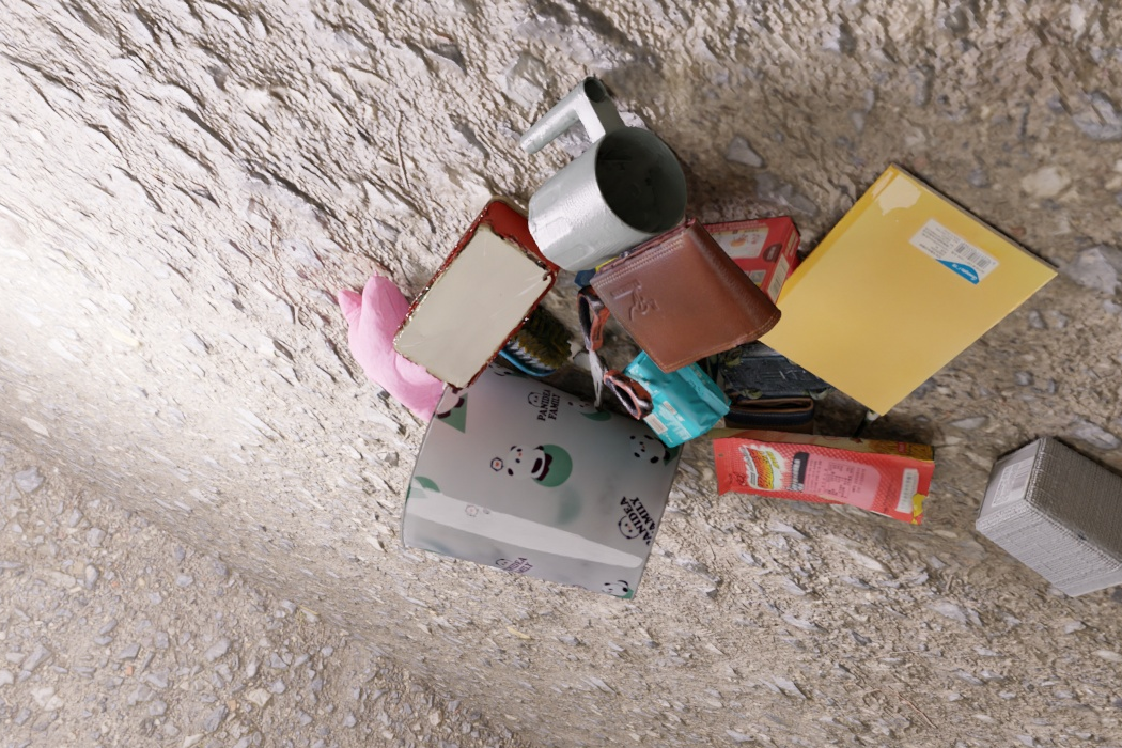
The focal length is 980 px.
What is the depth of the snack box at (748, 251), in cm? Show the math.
Edge pixels: (706, 224), (777, 298)
Actual size ~ 8.2 cm
Size in pixels = sqrt((777 - 706)**2 + (298 - 224)**2) = 103 px
Distance from the camera = focal length * actual size / size in pixels = 980 * 8.2 / 103 = 78.0 cm
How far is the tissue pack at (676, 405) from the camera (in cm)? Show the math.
Edge pixels: (638, 354), (707, 432)
Actual size ~ 9.8 cm
Size in pixels = sqrt((707 - 638)**2 + (432 - 354)**2) = 104 px
Distance from the camera = focal length * actual size / size in pixels = 980 * 9.8 / 104 = 92.3 cm
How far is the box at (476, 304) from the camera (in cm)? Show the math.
Edge pixels: (524, 213), (412, 362)
Actual size ~ 16.6 cm
Size in pixels = sqrt((524 - 412)**2 + (362 - 213)**2) = 186 px
Distance from the camera = focal length * actual size / size in pixels = 980 * 16.6 / 186 = 87.5 cm
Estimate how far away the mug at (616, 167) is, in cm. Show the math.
Edge pixels: (560, 100), (674, 228)
Actual size ~ 13.0 cm
Size in pixels = sqrt((674 - 560)**2 + (228 - 100)**2) = 171 px
Distance from the camera = focal length * actual size / size in pixels = 980 * 13.0 / 171 = 74.5 cm
